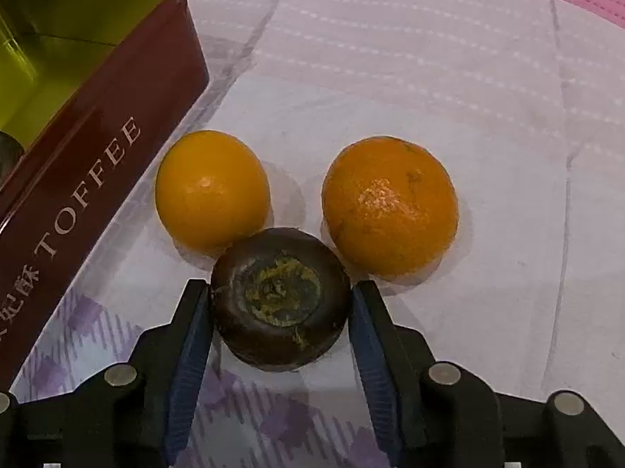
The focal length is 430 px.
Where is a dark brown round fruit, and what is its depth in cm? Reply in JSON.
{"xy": [280, 287], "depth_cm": 10.9}
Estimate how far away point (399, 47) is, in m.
0.189
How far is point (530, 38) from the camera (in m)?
0.185
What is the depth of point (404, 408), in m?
0.069
